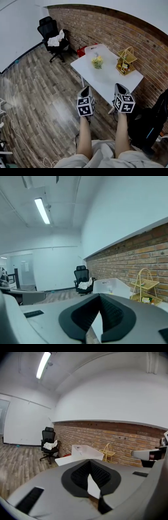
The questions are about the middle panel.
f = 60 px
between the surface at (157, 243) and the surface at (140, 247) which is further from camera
the surface at (140, 247)
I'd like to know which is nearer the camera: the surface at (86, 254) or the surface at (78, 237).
the surface at (86, 254)
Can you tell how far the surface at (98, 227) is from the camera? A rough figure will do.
around 44 in
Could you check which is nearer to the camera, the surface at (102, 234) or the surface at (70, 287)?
the surface at (102, 234)
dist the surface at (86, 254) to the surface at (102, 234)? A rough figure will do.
around 51 in
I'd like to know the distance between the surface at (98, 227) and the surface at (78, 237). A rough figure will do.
around 88 in
